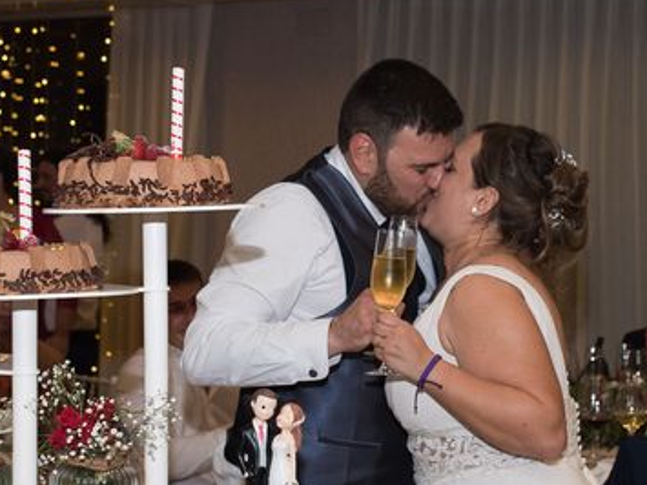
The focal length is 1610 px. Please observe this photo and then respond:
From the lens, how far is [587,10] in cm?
871

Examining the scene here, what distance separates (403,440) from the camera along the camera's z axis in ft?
11.0

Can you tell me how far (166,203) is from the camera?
8.33 ft

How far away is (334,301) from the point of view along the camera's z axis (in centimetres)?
333

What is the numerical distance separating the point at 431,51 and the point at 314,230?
235 inches

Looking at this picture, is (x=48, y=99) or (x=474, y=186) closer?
(x=474, y=186)

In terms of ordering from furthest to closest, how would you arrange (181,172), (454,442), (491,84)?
(491,84) > (454,442) > (181,172)

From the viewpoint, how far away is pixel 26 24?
10.5 meters

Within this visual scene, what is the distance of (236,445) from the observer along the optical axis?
3244mm

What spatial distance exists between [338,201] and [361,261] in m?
0.13

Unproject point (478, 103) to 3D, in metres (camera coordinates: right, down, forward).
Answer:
(0.87, -0.78, 9.02)

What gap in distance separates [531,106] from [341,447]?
232 inches

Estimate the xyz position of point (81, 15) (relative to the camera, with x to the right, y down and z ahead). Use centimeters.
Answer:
(-150, -141, 1020)

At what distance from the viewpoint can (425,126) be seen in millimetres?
3292

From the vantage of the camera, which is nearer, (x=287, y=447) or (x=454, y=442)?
(x=287, y=447)

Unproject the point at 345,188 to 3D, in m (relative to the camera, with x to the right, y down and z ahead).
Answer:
(0.05, -0.11, 3.35)

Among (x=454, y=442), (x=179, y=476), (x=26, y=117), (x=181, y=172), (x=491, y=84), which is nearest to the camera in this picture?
(x=181, y=172)

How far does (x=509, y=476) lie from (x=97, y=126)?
768cm

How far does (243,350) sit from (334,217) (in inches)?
17.7

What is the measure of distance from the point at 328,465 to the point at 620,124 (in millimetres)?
5785

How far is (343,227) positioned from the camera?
3.33 meters

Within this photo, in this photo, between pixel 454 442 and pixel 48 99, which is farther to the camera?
pixel 48 99

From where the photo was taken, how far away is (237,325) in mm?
3063
